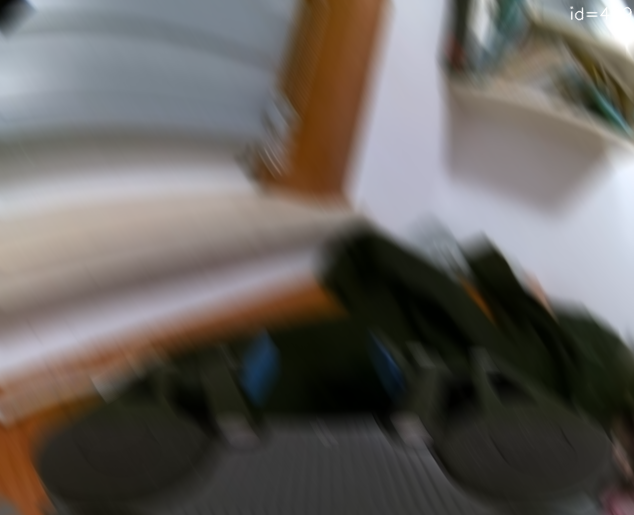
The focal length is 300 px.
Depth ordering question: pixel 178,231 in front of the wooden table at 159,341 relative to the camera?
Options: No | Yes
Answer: Yes
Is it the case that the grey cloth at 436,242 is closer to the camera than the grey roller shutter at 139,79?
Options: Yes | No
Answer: No
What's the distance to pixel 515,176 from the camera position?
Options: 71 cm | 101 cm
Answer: 71 cm
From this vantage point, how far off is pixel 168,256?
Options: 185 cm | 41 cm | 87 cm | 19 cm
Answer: 19 cm
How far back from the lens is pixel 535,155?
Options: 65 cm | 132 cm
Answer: 65 cm
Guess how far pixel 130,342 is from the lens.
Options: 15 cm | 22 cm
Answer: 22 cm
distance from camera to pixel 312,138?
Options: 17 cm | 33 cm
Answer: 33 cm
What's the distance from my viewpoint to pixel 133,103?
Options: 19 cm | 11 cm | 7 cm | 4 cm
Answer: 19 cm
